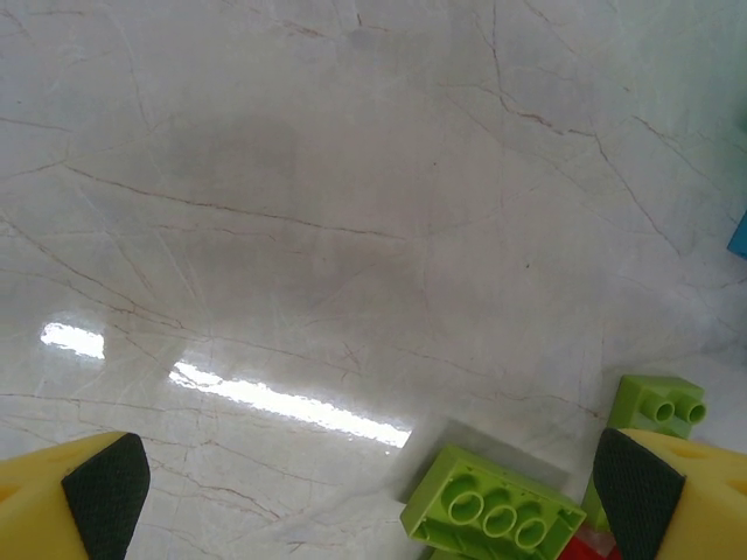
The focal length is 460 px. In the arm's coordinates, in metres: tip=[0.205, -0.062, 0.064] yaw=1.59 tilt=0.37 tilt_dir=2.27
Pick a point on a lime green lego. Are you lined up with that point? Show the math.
Lime green lego: pixel (473, 508)
Going straight down, the gripper lands at: (321, 362)
Offset right in the image ≈ 0.049 m
Offset up in the image ≈ -0.056 m
Image right, in the arm's axes = (cos(yaw), sin(yaw)) = (cos(1.59), sin(1.59)) = (-0.019, 1.000)
Image up, in the arm's axes = (-sin(yaw), cos(yaw)) = (-1.000, -0.019)
Move = offset right * image right + offset up * image up = 0.049 * (-0.019, 1.000) + (-0.056) * (-1.000, -0.019) = (0.055, 0.050) m
Goal = tip + move = (0.205, -0.062) + (0.055, 0.050) = (0.260, -0.012) m
Distance to move = sqrt(0.055^2 + 0.050^2) = 0.074 m
Lined up (within 0.02 m)? 0.074 >= 0.02, so no
